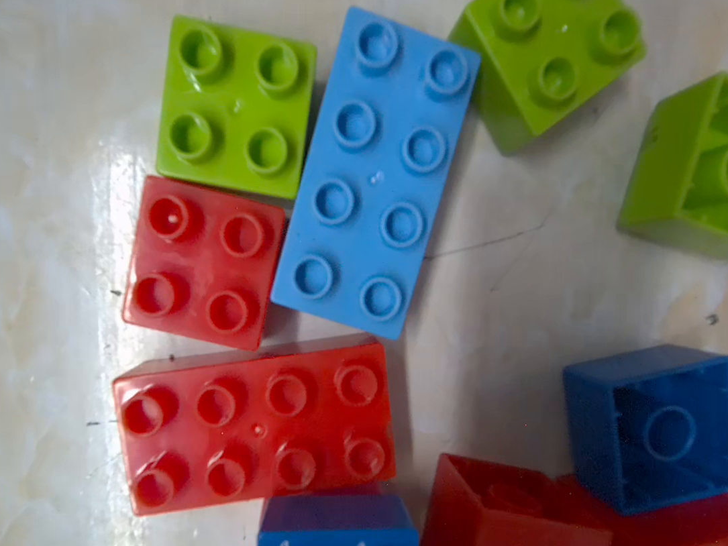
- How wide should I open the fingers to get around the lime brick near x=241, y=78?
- ~3.1 centimetres.
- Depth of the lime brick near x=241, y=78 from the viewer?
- ~9.9 centimetres.
